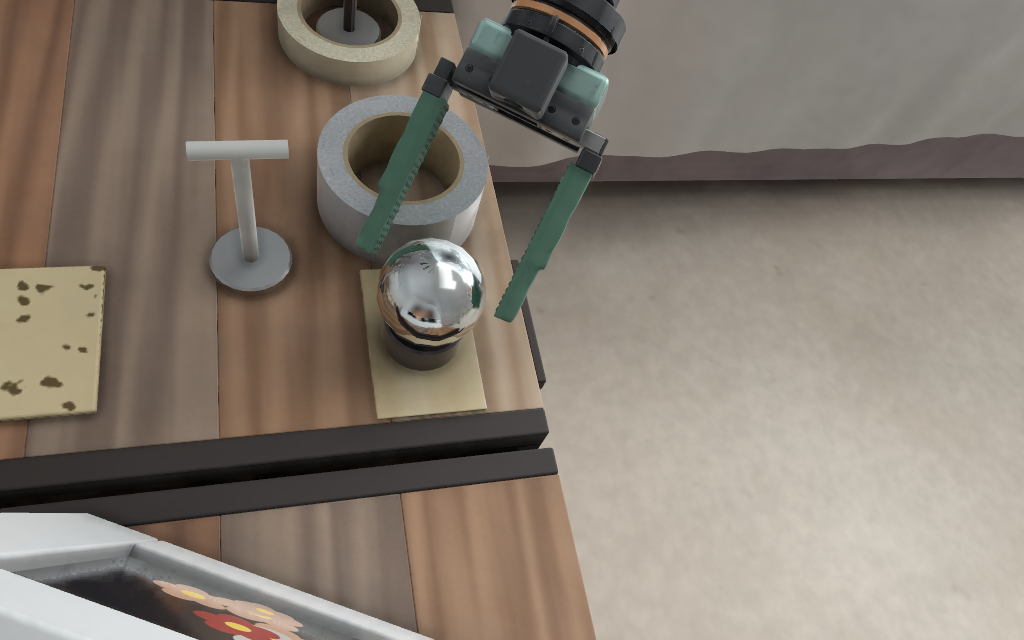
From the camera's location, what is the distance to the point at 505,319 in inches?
17.69

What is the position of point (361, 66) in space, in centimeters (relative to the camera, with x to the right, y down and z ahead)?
(-11.6, -19.6, 59.6)

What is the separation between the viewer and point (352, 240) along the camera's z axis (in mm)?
522

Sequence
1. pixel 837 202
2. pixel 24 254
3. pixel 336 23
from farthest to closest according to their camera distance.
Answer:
pixel 837 202 → pixel 336 23 → pixel 24 254

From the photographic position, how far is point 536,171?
3.848ft

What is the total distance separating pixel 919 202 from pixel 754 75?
2.285ft

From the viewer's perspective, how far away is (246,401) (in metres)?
0.464

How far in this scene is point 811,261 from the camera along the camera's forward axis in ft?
4.287

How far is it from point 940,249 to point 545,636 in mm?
1257

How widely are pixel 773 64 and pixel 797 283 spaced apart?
1.496 feet

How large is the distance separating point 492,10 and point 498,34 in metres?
0.341

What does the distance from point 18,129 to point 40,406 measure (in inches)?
8.39

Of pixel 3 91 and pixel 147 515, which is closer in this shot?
pixel 147 515

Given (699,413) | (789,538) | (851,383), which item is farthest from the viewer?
(851,383)

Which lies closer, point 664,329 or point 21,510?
point 21,510

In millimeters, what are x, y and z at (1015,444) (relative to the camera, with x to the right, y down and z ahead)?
(786, 194, 1204)

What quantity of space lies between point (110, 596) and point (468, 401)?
248 mm

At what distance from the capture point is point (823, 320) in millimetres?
1246

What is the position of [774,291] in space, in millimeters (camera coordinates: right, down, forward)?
(427, -46, 1255)

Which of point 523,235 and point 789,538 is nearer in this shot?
point 789,538

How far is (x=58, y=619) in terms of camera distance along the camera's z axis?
0.205 metres

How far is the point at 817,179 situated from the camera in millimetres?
1414

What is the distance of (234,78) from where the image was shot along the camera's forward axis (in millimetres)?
589
